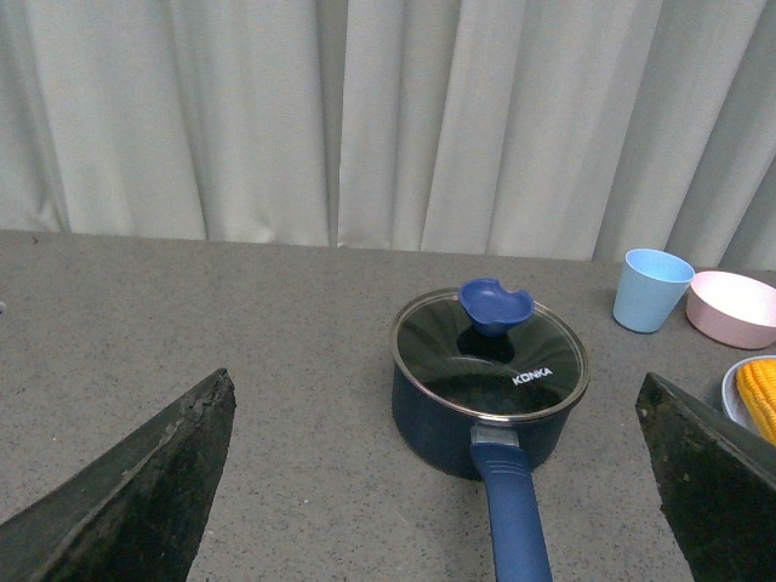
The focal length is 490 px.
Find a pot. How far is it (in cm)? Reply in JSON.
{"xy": [485, 418], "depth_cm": 35.0}
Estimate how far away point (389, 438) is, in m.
0.438
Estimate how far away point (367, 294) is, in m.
0.632
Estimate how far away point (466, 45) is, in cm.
55.9
